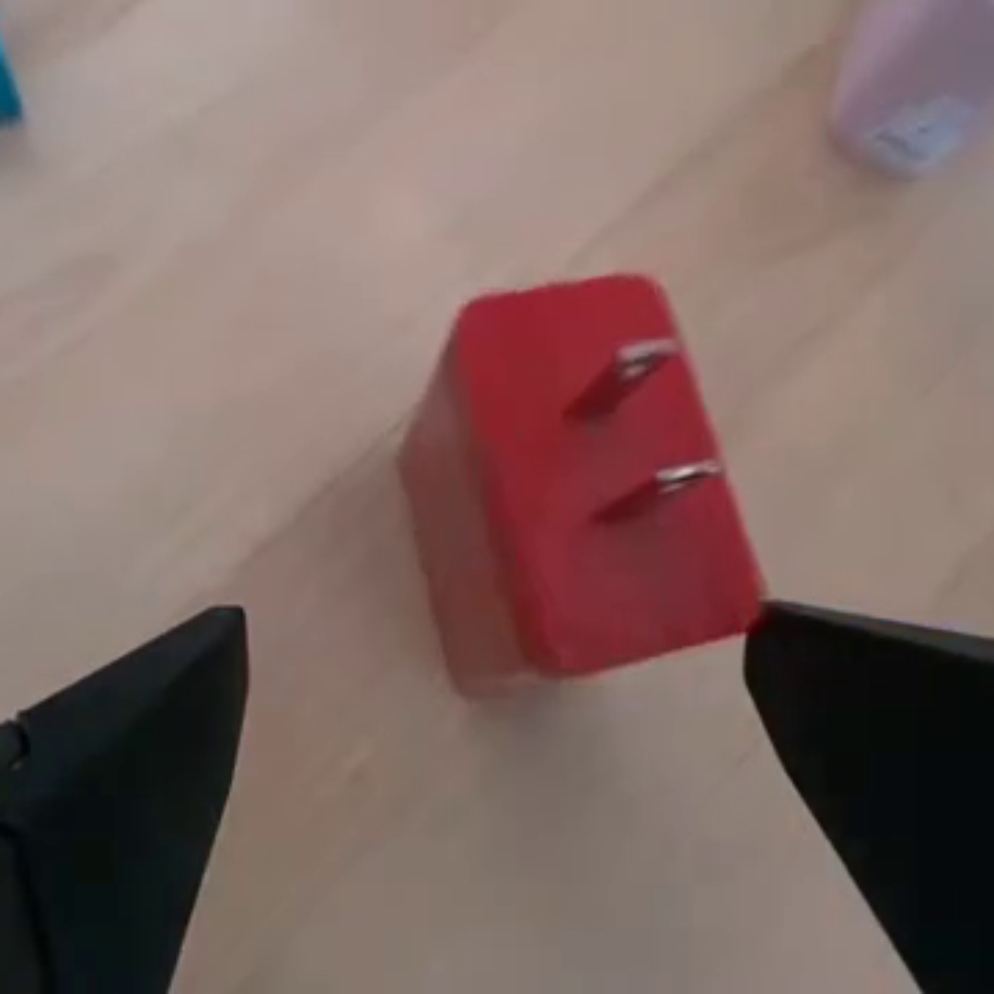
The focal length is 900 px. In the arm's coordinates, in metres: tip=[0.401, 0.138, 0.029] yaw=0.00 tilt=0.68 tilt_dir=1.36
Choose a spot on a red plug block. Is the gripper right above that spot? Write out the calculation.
Red plug block: at (589, 481)
Spot straight below the gripper: (514, 648)
Offset right in the picture ≈ 0.006 m
Offset up in the picture ≈ 0.018 m
Picture right, in the arm's axes = (cos(yaw), sin(yaw)) = (cos(0.00), sin(0.00)) = (1.000, 0.000)
Picture up, in the arm's axes = (-sin(yaw), cos(yaw)) = (0.000, 1.000)
Move = offset right × picture right + offset up × picture up = 0.006 × (1.000, 0.000) + 0.018 × (0.000, 1.000) = (0.006, 0.018) m
Target = tip + move = (0.401, 0.138) + (0.006, 0.018) = (0.407, 0.156) m
Distance to move = √(0.006² + 0.018²) = 0.019 m
Lined up (within 0.02 m)? 0.019 < 0.02, so yes
